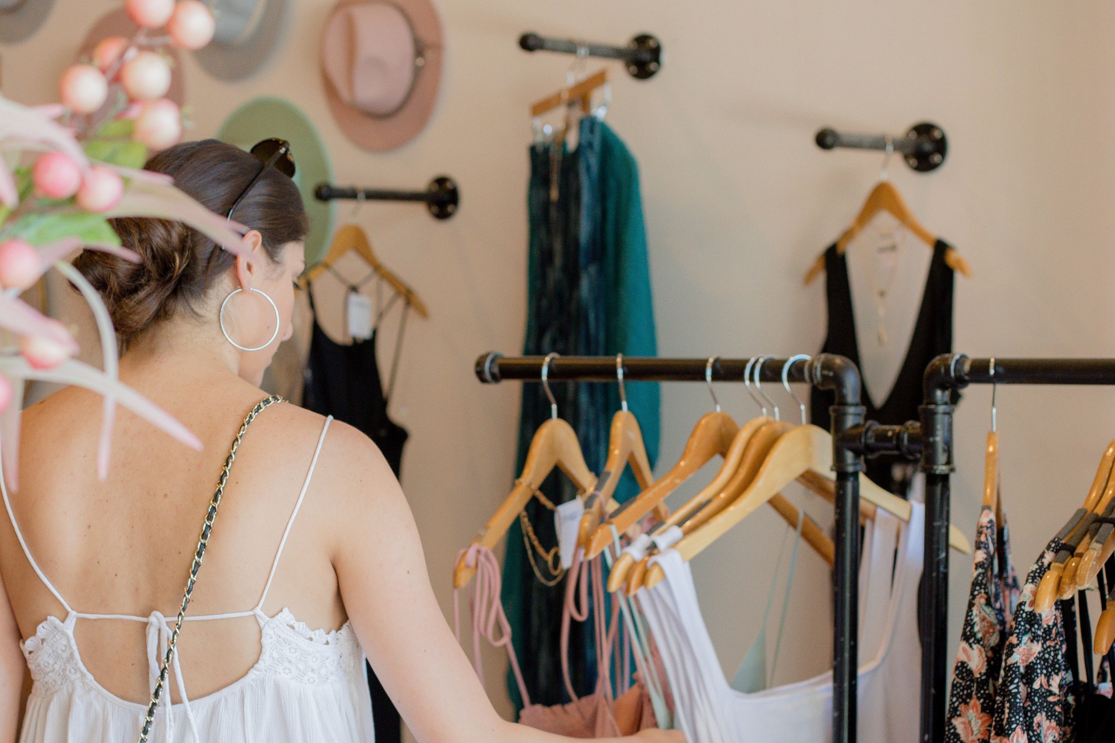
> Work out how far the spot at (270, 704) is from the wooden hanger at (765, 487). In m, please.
0.73
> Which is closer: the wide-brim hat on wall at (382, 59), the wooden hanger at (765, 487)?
wooden hanger
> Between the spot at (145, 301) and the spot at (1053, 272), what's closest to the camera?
spot at (145, 301)
